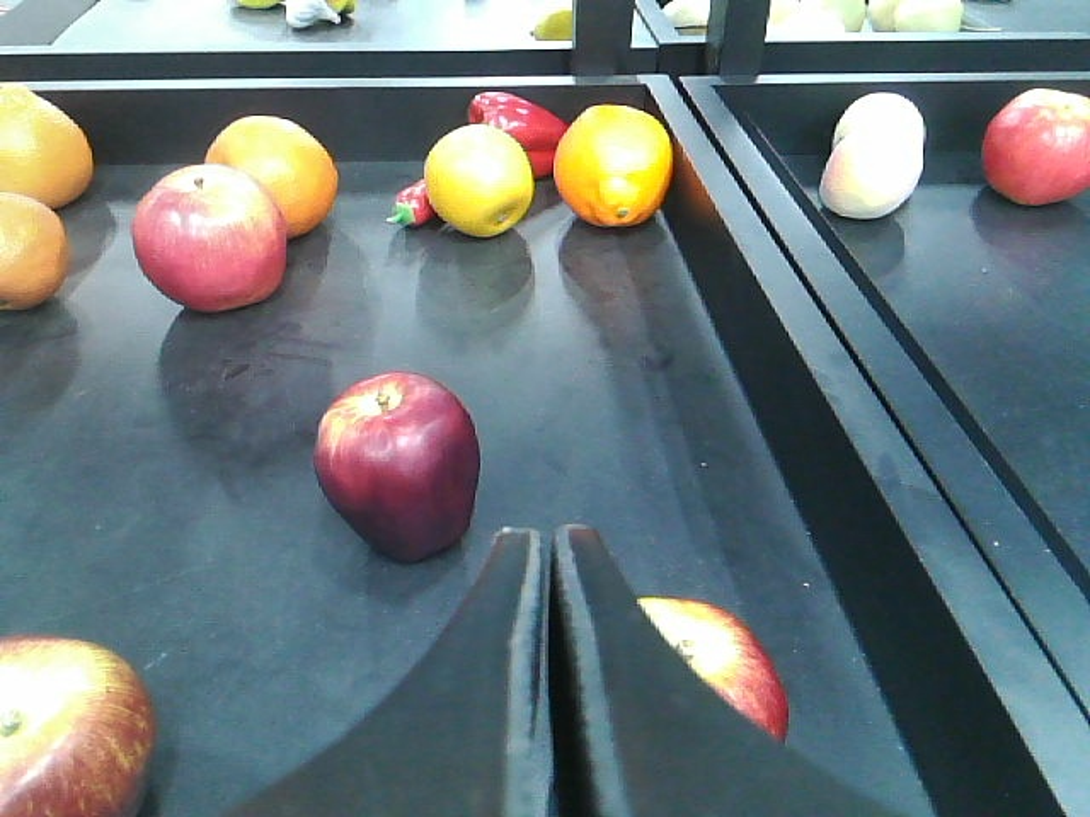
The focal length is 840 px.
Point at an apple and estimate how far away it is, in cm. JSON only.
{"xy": [397, 463], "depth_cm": 35.7}
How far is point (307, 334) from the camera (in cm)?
55.9
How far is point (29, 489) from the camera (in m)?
0.44
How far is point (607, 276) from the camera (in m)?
0.62
